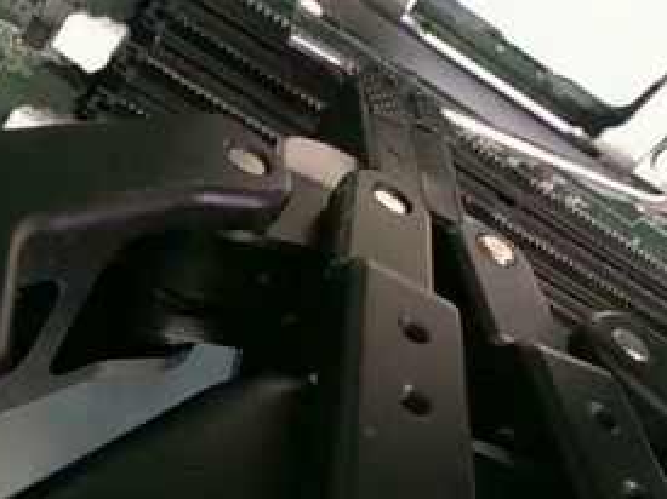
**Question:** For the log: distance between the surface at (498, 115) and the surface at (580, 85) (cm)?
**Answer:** 1.6 cm

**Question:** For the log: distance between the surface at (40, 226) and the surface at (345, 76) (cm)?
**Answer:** 9.0 cm

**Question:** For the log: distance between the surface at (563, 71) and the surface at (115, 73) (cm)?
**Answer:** 7.2 cm

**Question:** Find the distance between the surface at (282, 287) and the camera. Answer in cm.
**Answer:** 11.2 cm

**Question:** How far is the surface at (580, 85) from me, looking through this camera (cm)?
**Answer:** 15.6 cm

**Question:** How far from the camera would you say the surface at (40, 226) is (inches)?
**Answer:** 3.3 in

